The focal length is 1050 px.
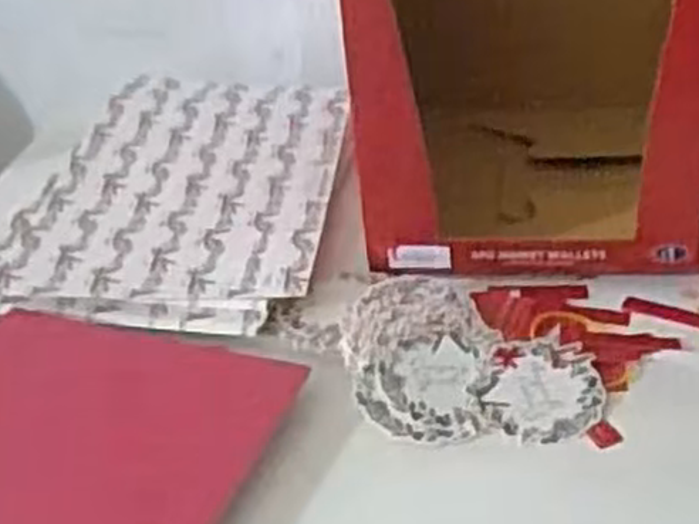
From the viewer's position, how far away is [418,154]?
57.4 centimetres

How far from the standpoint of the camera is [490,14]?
2.425 ft

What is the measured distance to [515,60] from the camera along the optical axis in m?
0.747

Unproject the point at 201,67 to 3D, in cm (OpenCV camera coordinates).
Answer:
(-11.2, -15.2, 84.6)

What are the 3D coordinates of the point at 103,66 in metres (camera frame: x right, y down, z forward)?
(-0.186, -0.152, 0.851)

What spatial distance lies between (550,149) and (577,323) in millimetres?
204

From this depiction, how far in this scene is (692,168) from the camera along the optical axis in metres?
0.553

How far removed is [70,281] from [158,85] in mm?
240

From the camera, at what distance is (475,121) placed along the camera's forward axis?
763 mm

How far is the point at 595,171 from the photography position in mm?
691

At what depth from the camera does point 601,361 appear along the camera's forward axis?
558mm

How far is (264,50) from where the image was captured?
85.1 cm

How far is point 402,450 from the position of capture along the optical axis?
0.508 m

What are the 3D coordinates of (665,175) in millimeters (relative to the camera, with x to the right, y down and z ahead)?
(174, -47, 555)

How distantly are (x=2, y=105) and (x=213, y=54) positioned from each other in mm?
203
